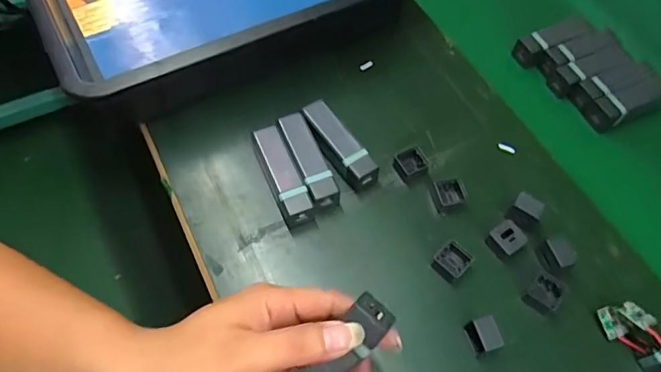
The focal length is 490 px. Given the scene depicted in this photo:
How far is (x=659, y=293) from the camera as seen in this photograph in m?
0.39

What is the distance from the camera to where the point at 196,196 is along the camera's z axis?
0.43 m

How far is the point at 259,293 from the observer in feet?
0.97

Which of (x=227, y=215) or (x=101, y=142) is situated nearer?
(x=227, y=215)

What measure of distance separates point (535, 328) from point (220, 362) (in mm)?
250

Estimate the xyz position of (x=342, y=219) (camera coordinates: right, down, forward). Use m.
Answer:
(0.011, 0.029, 0.428)

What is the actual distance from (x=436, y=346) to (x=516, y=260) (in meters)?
0.10

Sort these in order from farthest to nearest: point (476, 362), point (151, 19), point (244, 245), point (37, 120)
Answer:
1. point (37, 120)
2. point (151, 19)
3. point (244, 245)
4. point (476, 362)

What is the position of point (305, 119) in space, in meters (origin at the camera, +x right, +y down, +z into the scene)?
(-0.023, -0.061, 0.447)

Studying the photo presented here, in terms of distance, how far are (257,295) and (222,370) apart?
4.9 cm

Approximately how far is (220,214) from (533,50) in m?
0.37

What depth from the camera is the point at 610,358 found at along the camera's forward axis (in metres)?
0.37

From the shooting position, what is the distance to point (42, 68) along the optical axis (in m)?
1.20

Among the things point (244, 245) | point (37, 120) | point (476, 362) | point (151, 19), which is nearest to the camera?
point (476, 362)

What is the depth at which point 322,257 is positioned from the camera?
413 millimetres

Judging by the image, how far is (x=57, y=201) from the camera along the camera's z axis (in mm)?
1408

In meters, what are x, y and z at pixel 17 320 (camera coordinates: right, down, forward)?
(-0.197, 0.085, 0.307)

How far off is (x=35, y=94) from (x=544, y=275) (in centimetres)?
131.9

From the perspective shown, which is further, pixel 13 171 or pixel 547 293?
pixel 13 171

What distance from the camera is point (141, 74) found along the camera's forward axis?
40.0cm

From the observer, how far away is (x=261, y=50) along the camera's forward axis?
440 millimetres

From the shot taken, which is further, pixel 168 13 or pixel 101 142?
pixel 101 142

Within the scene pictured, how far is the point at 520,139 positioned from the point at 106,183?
1212mm
